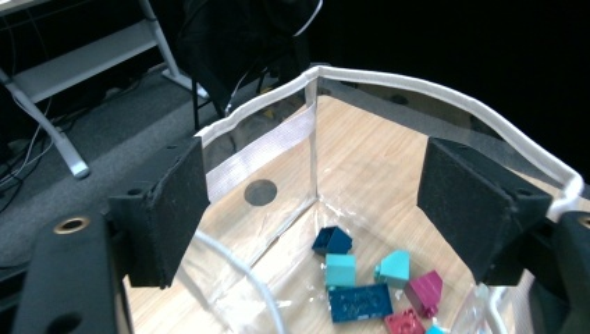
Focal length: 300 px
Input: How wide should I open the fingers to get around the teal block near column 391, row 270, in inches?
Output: roughly 1.3 inches
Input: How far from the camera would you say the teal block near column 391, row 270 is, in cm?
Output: I'd say 31.7 centimeters.
